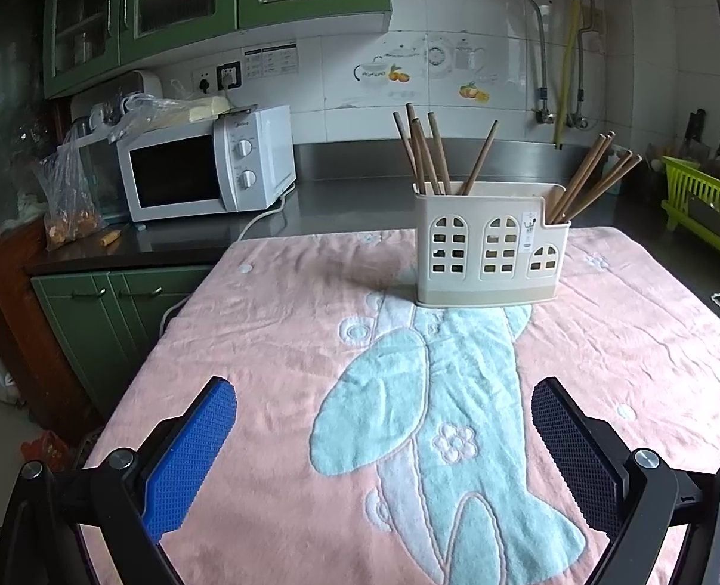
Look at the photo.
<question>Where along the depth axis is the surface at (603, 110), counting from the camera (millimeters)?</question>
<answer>973</answer>
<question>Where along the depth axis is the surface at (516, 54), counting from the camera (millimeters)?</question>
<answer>933</answer>
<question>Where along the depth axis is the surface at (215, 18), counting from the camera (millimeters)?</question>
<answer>661</answer>
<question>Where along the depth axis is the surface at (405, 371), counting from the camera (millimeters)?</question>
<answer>365</answer>
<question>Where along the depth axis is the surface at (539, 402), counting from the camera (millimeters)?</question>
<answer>101</answer>
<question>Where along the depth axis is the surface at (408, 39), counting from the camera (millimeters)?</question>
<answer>942</answer>
